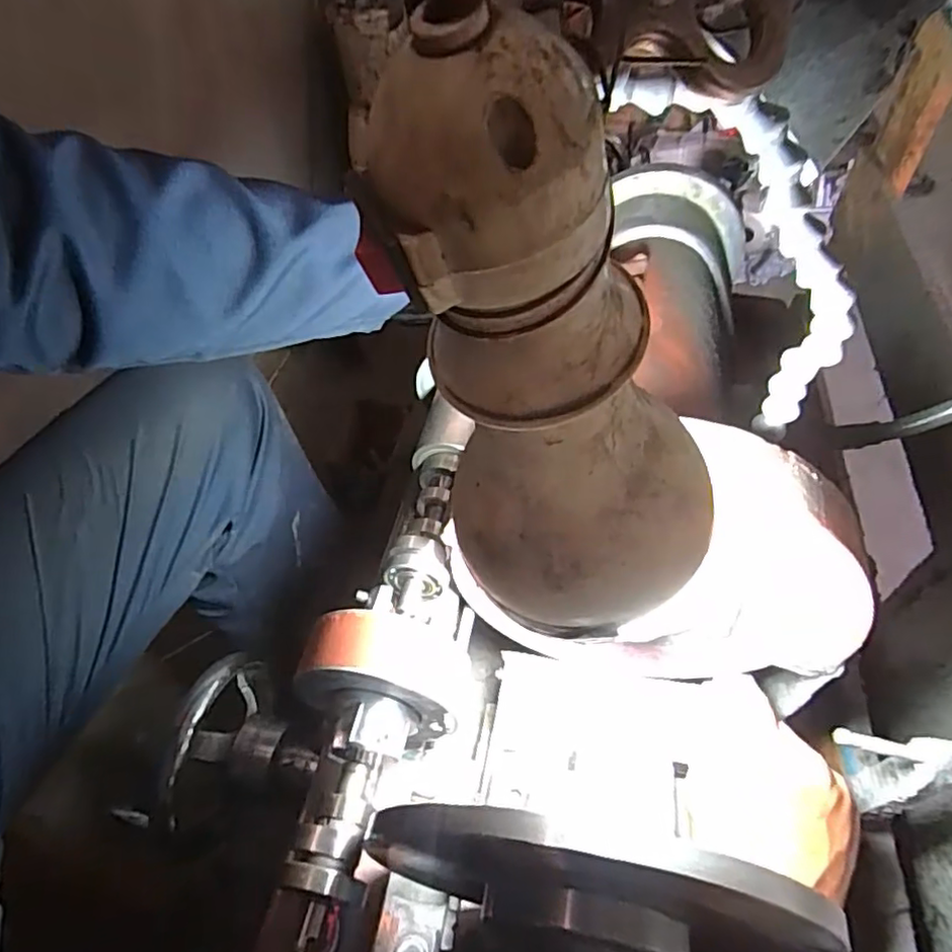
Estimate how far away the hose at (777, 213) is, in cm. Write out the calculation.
Edges: (621, 77), (782, 435)
Actual size ≈ 15.2 cm
Size in the image = √((782 − 621)² + (435 − 77)²) = 393 px
Focal length ≈ 640 px
Depth = focal length × actual size ÷ size in the image = 640 × 15.2 ÷ 393 = 24.8 cm
